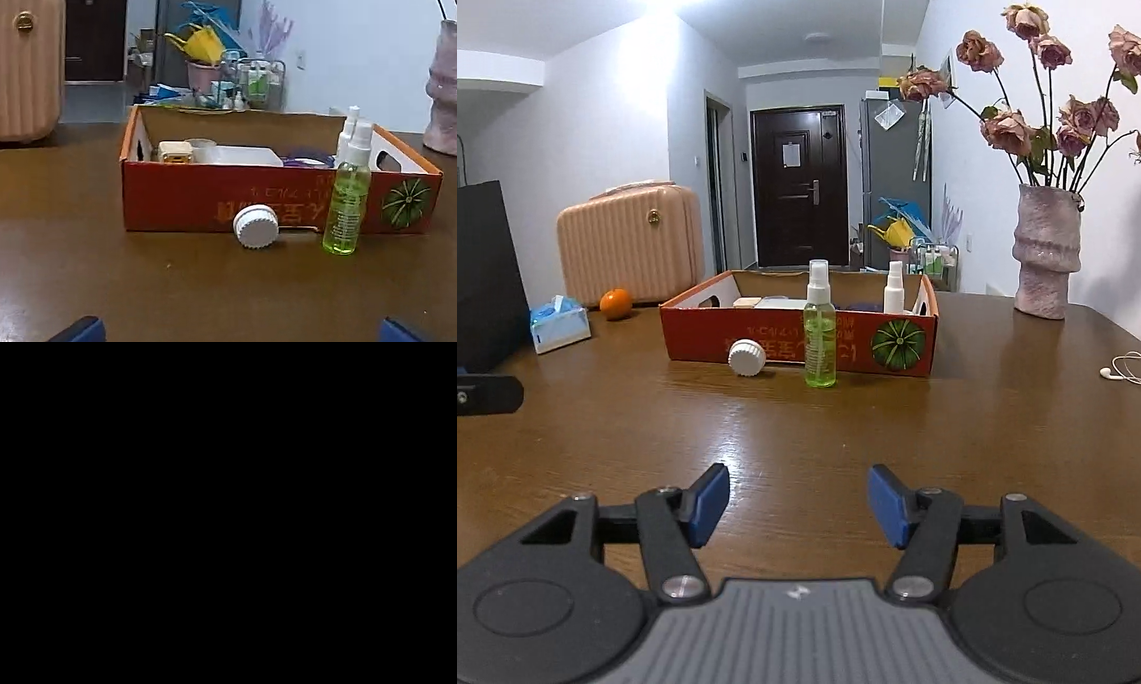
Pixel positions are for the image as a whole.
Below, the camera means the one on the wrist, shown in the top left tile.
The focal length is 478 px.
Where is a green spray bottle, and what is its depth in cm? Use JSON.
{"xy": [346, 197], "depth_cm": 42.5}
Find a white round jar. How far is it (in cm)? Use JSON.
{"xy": [256, 227], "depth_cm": 42.8}
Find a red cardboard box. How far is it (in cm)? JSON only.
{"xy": [183, 201], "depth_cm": 44.2}
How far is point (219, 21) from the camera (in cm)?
269.0
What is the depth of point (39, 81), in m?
0.602
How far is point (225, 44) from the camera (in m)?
2.738
